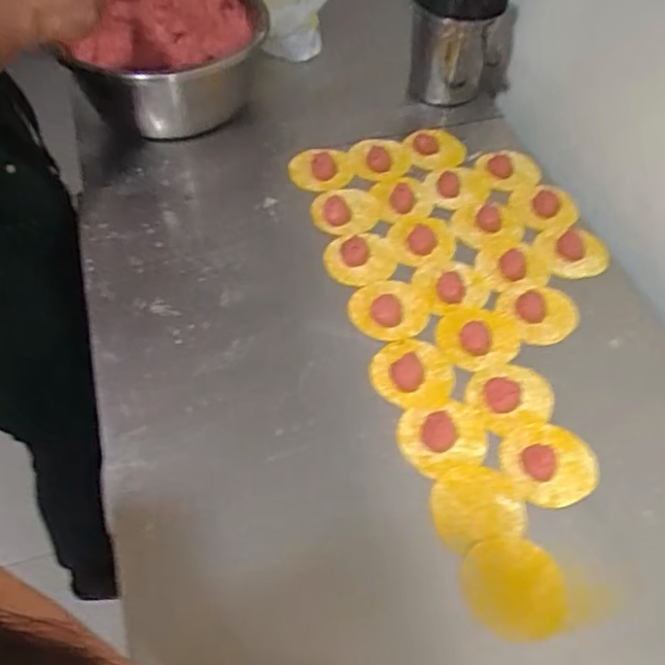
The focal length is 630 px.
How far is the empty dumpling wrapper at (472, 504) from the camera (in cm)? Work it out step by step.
Opposite edges: (429, 508), (525, 508)
Physical span ≈ 8.7 cm
Span in the image = 525 − 429 = 96 px
Distance = focal length × physical span / span in the image = 630 × 8.7 / 96 = 57.1 cm
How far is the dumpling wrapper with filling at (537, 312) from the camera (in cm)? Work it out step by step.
Opposite edges: (496, 309), (578, 310)
Physical span ≈ 9.2 cm
Span in the image = √((578 − 496)² + (310 − 309)²) = 82 px
Distance = focal length × physical span / span in the image = 630 × 9.2 / 82 = 70.7 cm
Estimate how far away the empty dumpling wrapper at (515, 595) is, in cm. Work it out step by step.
Opposite edges: (463, 588), (567, 588)
Physical span ≈ 8.6 cm
Span in the image = 567 − 463 = 104 px
Distance = focal length × physical span / span in the image = 630 × 8.6 / 104 = 52.1 cm
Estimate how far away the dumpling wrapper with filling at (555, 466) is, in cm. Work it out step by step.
Opposite edges: (499, 467), (599, 467)
Physical span ≈ 9.3 cm
Span in the image = 599 − 499 = 100 px
Distance = focal length × physical span / span in the image = 630 × 9.3 / 100 = 58.6 cm
